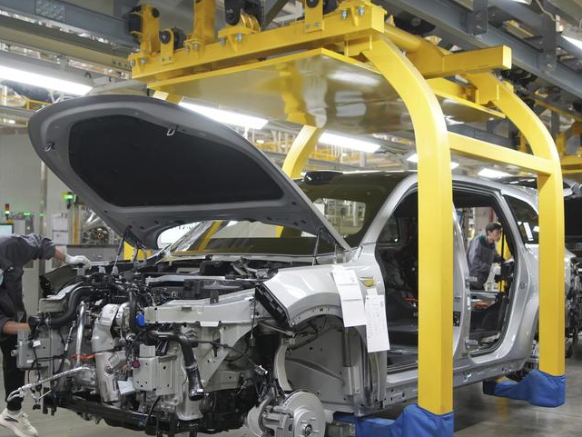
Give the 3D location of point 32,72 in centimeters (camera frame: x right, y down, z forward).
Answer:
(-227, -129, 650)

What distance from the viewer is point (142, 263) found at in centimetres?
458

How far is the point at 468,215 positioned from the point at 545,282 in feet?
35.6

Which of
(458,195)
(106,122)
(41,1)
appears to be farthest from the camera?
(458,195)

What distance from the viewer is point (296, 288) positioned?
3.48 m

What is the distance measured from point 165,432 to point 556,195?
3.73 meters

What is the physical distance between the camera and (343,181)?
488cm

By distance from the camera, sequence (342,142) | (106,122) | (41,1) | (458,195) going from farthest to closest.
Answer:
(342,142), (458,195), (41,1), (106,122)

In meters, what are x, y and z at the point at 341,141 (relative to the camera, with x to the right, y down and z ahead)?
(0.66, -1.00, 9.35)

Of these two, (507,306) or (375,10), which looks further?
(507,306)

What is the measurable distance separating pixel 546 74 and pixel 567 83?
0.80m

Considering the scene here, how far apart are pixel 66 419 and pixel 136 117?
3.07 m

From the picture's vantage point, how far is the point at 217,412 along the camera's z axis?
3480 mm

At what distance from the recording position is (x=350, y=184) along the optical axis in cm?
478

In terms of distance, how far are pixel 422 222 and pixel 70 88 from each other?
4363mm

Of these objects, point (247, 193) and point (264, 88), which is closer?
point (247, 193)

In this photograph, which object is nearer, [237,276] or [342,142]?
[237,276]

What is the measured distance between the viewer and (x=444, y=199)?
407cm

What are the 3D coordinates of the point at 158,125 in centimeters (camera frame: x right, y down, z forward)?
(-65, -46, 360)

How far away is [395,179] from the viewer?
4.65 meters

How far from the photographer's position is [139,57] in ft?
17.9

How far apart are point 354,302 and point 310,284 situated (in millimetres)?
298

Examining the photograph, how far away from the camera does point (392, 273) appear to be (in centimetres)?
575
